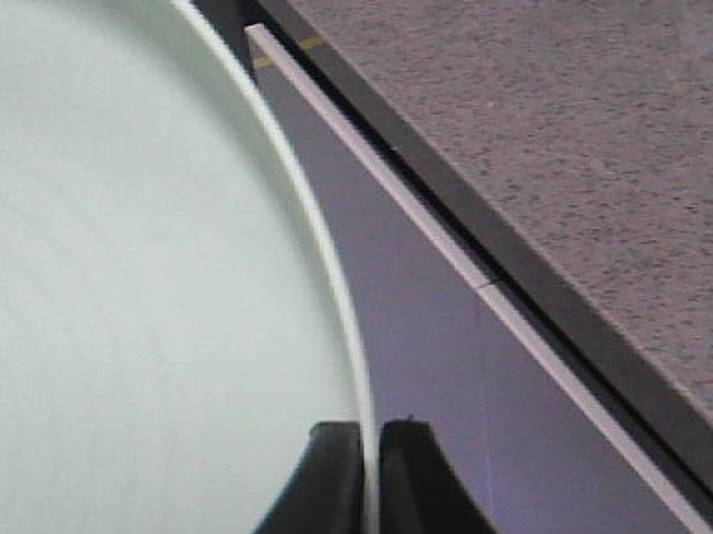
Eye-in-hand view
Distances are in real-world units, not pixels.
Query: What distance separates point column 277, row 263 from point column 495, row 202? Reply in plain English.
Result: The distance separating point column 277, row 263 and point column 495, row 202 is roughly 0.360 m.
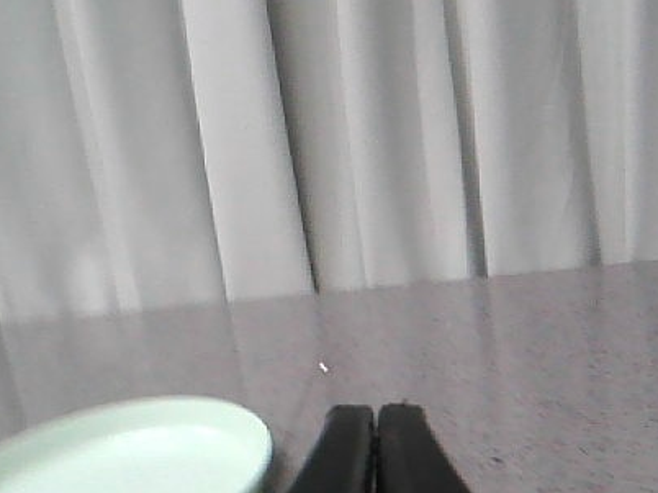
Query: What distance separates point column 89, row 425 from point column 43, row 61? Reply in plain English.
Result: The distance separating point column 89, row 425 and point column 43, row 61 is roughly 0.422 m.
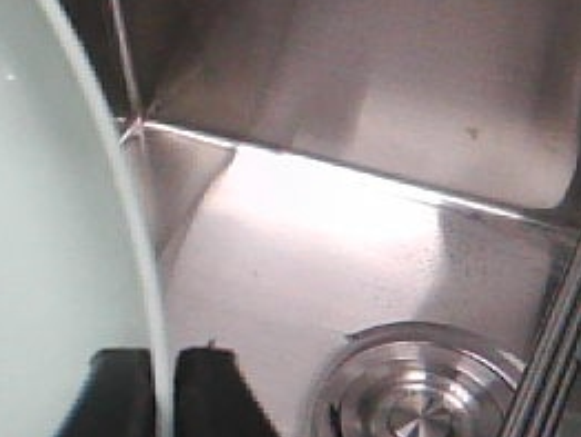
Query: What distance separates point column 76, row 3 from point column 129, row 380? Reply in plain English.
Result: The distance separating point column 76, row 3 and point column 129, row 380 is roughly 0.641 m.
